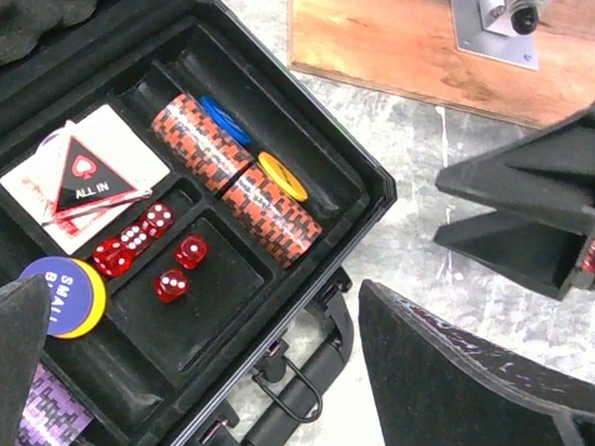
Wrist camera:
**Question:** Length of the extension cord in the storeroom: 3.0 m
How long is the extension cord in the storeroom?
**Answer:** 3.0 m

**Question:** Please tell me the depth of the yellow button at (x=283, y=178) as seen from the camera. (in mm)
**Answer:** 391

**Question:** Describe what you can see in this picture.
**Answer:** An open black case on a mottled grey surface holds poker chips, red dice, playing cards and game buttons, with black gripper parts at the edges and a wooden board at the top right.

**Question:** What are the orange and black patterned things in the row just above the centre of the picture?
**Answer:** Stacks of poker chips

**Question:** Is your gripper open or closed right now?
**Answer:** Your gripper is open.

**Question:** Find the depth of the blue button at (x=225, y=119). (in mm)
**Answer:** 402

